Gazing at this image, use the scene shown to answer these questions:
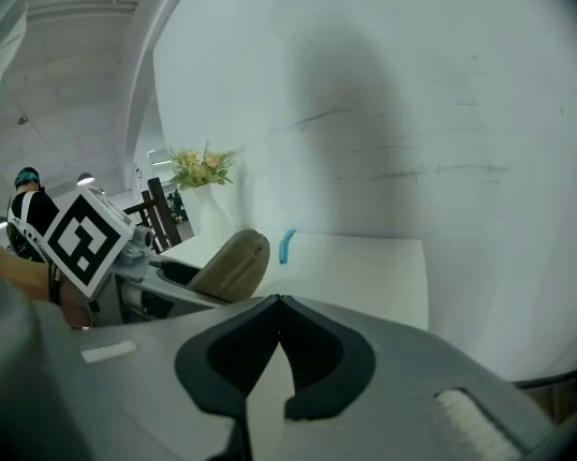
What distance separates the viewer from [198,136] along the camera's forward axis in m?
0.56

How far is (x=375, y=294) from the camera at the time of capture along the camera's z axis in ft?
0.72

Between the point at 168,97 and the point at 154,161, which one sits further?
the point at 154,161

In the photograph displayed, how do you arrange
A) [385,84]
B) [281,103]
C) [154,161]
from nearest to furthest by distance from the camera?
[385,84] → [281,103] → [154,161]

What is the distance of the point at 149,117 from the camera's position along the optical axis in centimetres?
267.2

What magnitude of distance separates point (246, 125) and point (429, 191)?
0.49 metres

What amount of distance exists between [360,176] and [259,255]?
0.27 meters

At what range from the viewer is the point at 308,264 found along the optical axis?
325 mm

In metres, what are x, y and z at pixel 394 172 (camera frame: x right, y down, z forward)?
(0.205, -0.110, 0.274)

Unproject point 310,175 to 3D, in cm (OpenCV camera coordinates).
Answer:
(5.4, -13.3, 37.7)

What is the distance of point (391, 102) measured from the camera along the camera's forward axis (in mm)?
218

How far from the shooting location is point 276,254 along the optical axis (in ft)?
1.25

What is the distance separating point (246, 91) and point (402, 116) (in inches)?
15.90

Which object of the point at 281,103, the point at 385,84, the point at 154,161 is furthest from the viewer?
the point at 154,161

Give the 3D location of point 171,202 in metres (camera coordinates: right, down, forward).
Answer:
(-4.416, -1.035, 5.211)

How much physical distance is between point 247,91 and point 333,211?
412 mm

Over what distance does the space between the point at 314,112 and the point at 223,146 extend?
35.2cm

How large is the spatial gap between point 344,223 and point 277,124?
0.30 m

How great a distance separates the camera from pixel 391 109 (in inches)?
8.86

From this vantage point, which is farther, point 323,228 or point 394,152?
point 323,228

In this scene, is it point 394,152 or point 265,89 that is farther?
point 265,89

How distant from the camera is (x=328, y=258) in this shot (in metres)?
0.32

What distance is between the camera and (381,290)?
22.4 cm
